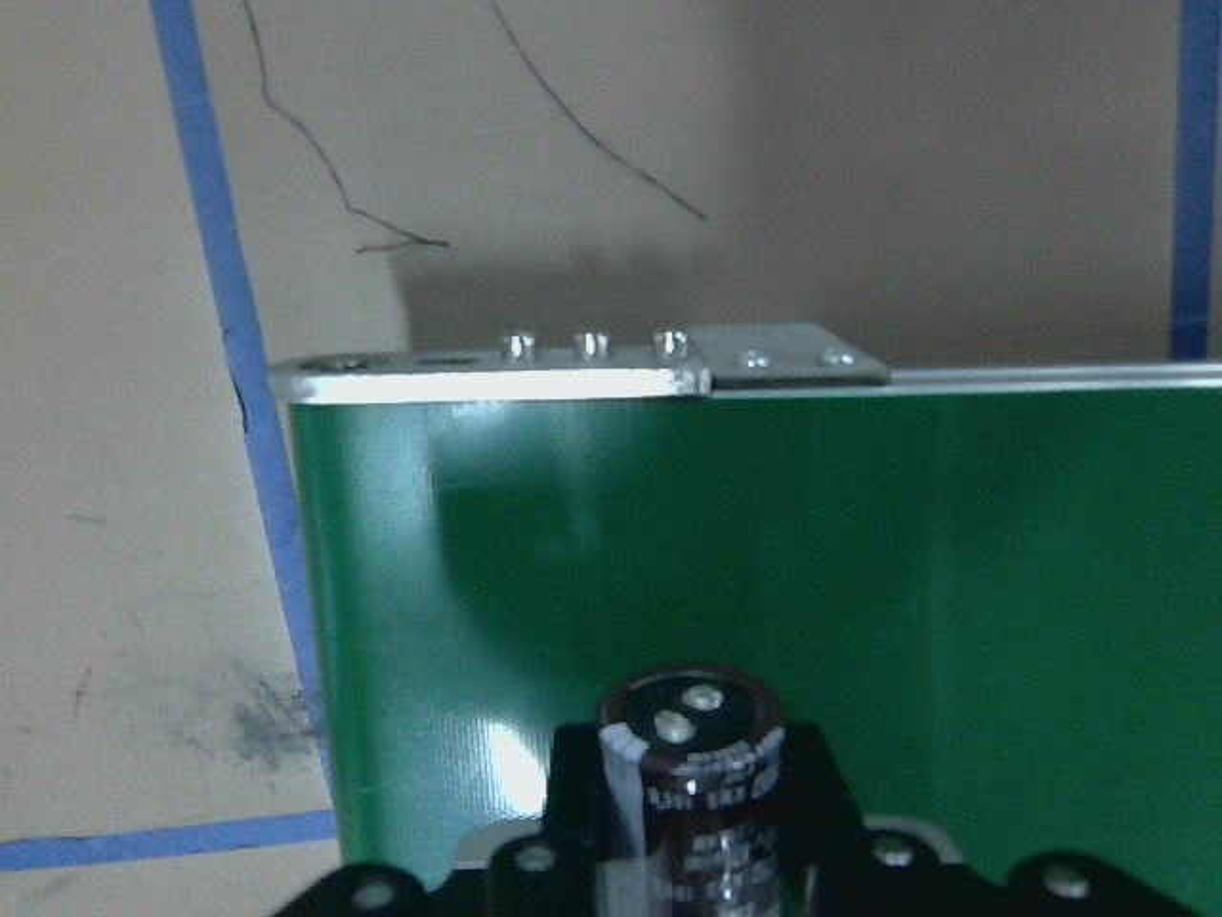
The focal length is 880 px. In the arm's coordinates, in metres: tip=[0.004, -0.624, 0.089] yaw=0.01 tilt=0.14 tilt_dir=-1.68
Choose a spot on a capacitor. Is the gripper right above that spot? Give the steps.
Capacitor: at (692, 784)
Where the gripper would land: (684, 778)
Offset right in the image ≈ -0.001 m
Offset up in the image ≈ 0.017 m
Image right, in the arm's axes = (cos(yaw), sin(yaw)) = (cos(0.01), sin(0.01)) = (1.000, 0.010)
Image up, in the arm's axes = (-sin(yaw), cos(yaw)) = (-0.010, 1.000)
Move = offset right × image right + offset up × image up = -0.001 × (1.000, 0.010) + 0.017 × (-0.010, 1.000) = (-0.001, 0.017) m
New position = tip + move = (0.004, -0.624) + (-0.001, 0.017) = (0.003, -0.607) m
Length of the move = √((-0.001)² + 0.017²) = 0.017 m
Lined up (within 0.02 m)? 0.017 < 0.02, so yes
